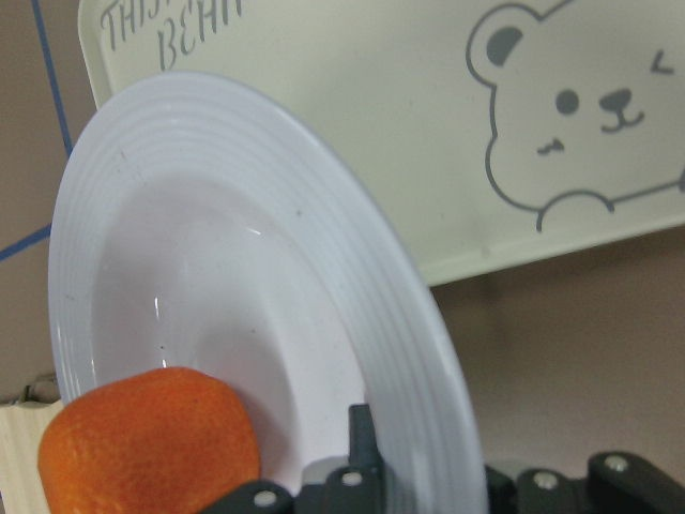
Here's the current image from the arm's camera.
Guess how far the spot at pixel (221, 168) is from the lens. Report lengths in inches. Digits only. 5.7
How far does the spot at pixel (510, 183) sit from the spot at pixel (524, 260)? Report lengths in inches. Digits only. 1.4
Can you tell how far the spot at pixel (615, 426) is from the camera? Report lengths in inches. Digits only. 8.7
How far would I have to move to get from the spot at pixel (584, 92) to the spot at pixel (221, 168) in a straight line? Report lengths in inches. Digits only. 6.2
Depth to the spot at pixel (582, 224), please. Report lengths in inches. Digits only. 8.5
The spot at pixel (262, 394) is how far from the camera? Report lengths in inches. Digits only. 7.6
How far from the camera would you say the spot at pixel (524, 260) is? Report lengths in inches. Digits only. 9.0
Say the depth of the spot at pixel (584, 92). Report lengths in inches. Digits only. 8.2
